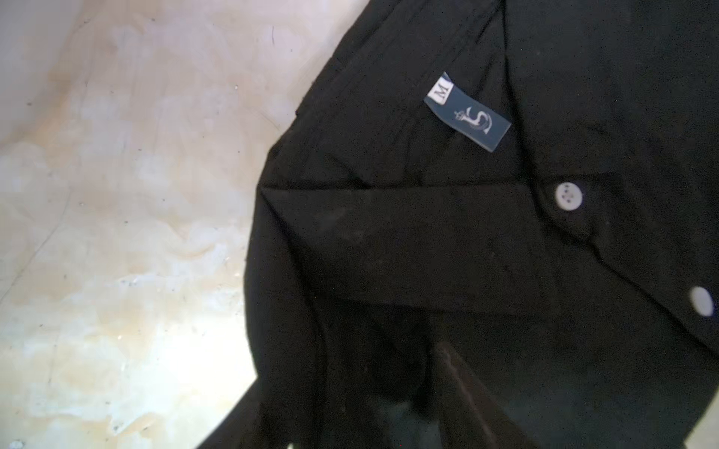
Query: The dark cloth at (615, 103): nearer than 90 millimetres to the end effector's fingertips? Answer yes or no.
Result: no
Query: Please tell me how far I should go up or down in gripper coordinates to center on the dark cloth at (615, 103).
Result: up 81 millimetres
